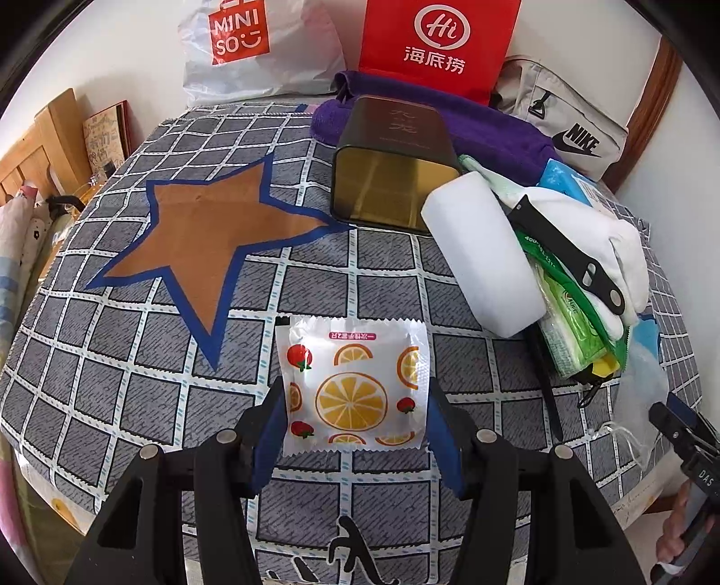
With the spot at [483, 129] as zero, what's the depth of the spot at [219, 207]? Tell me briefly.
Roughly -5.8 inches.
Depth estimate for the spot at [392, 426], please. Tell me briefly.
Depth: 4.2 inches.
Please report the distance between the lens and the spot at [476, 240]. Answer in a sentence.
The spot at [476, 240] sits about 4.5 inches away.
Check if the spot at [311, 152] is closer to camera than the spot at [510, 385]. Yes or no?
no
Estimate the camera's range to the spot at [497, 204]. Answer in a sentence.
The camera is 4.4 inches from the spot at [497, 204].
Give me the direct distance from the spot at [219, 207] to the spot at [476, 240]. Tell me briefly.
Roughly 7.0 inches in a straight line.
